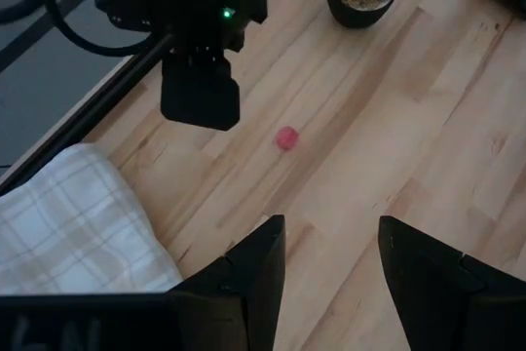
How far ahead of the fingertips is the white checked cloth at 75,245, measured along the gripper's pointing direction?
0.197 m
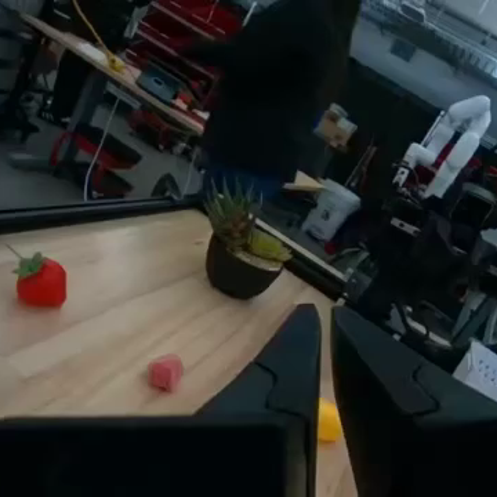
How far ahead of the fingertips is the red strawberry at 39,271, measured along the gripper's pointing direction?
0.230 m
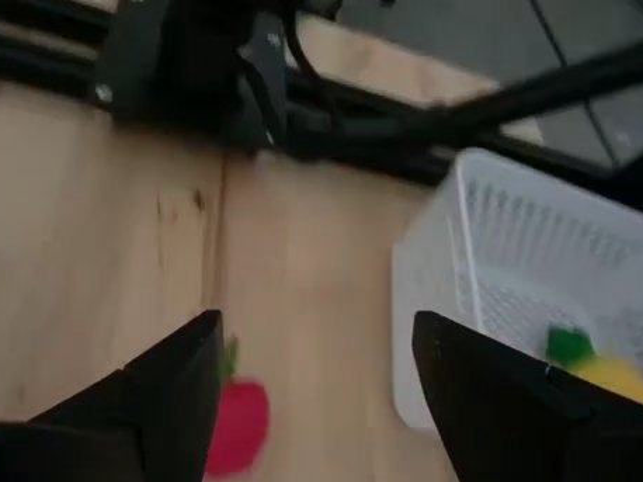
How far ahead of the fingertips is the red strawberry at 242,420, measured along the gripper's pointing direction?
0.068 m
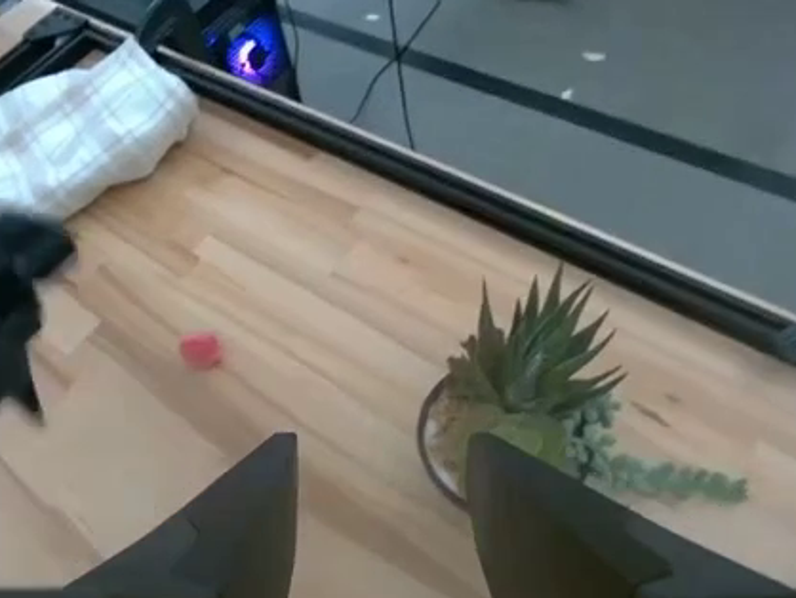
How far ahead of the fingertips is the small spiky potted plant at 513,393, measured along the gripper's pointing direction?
0.222 m
